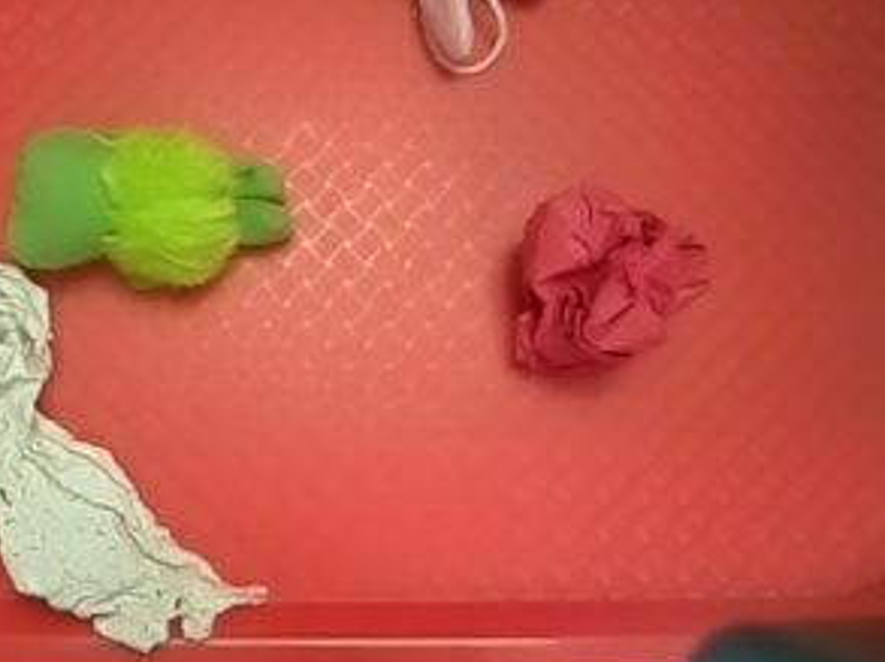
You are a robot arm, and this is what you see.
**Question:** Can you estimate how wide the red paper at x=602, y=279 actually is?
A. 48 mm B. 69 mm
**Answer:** A

